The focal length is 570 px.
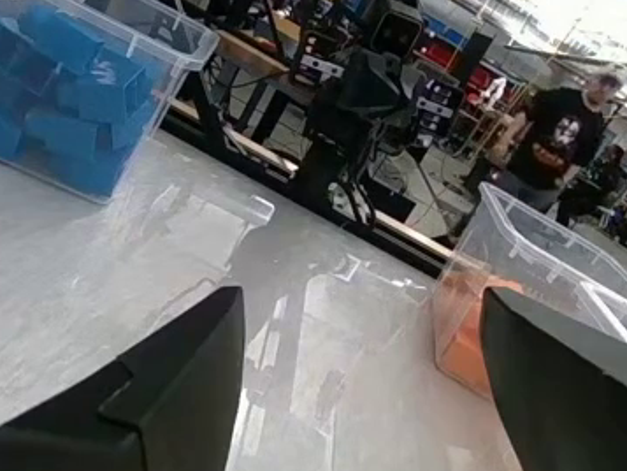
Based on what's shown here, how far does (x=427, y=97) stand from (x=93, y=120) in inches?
13.13

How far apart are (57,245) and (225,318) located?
339mm

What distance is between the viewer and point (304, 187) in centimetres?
71.9

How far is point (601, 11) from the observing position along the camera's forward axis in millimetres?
4686

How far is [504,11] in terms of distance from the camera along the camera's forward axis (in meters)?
4.781

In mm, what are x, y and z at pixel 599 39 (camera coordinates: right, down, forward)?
(2398, -1641, 4734)

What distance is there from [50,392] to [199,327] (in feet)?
0.773

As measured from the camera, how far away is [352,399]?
0.410m

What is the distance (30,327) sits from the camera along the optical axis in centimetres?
31.2

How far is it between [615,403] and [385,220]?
0.693 meters

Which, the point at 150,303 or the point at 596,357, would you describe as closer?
the point at 596,357

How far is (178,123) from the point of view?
70.7 cm

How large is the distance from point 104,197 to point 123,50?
12.0 centimetres

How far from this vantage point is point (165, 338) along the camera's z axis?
8.1cm

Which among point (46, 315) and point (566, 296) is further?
point (566, 296)

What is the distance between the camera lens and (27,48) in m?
0.411

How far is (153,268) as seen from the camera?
42.4 cm

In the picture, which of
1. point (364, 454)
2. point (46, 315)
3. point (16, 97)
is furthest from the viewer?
point (16, 97)

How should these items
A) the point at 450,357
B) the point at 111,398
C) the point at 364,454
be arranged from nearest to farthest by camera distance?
the point at 111,398 < the point at 364,454 < the point at 450,357

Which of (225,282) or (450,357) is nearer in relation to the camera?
(225,282)

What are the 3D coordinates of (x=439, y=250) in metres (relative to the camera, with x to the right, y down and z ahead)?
(0.168, 0.020, 0.762)

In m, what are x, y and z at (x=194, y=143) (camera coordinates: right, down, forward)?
(-0.150, -0.116, 0.711)

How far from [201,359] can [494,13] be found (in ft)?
17.465
